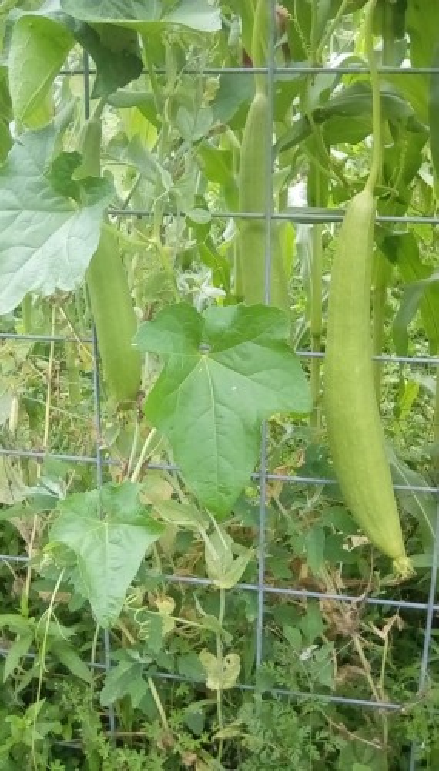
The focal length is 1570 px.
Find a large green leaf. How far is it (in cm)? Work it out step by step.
Location: (221, 390)
Opposite edges: (213, 511), (227, 307)
Apparent size = sqrt((227 - 213)^2 + (511 - 307)^2) = 204 px
Real size ≈ 21.5 cm
Distance = focal length * real size / apparent size = 1570 * 21.5 / 204 = 165.5 cm
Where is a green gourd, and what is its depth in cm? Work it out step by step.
Location: (359, 387)
Opposite edges: (350, 202), (399, 572)
Apparent size = sqrt((399 - 350)^2 + (572 - 202)^2) = 373 px
Real size ≈ 40.9 cm
Distance = focal length * real size / apparent size = 1570 * 40.9 / 373 = 172.2 cm
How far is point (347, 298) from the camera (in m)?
1.699
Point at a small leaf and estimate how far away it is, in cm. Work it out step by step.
Location: (107, 543)
Opposite edges: (105, 486), (108, 625)
Apparent size = sqrt((108 - 105)^2 + (625 - 486)^2) = 139 px
Real size ≈ 15.0 cm
Distance = focal length * real size / apparent size = 1570 * 15.0 / 139 = 169.4 cm
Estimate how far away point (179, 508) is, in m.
1.832
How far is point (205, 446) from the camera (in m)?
1.650
